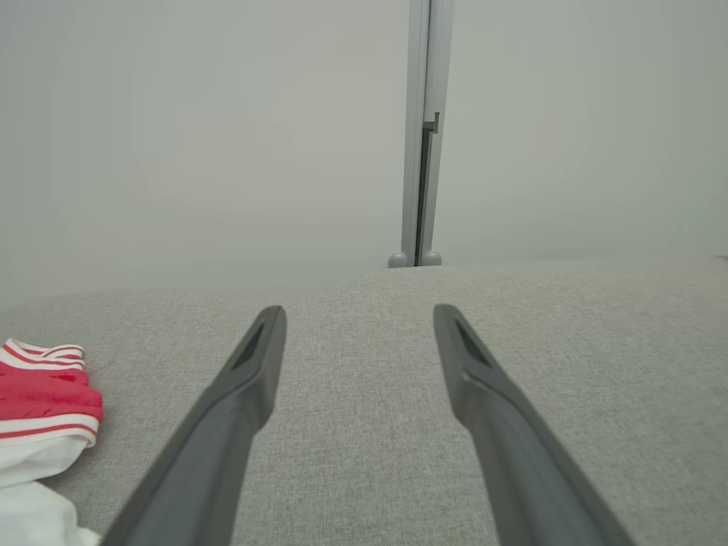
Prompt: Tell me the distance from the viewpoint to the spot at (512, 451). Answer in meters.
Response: 0.063 meters

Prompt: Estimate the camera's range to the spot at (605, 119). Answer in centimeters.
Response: 69.6 centimeters

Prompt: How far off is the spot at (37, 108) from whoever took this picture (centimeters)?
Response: 59.9 centimeters

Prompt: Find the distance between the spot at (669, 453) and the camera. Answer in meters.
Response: 0.195 meters

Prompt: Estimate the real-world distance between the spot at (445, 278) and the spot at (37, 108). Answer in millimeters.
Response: 711 millimeters

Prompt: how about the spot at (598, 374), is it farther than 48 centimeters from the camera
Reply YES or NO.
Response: NO

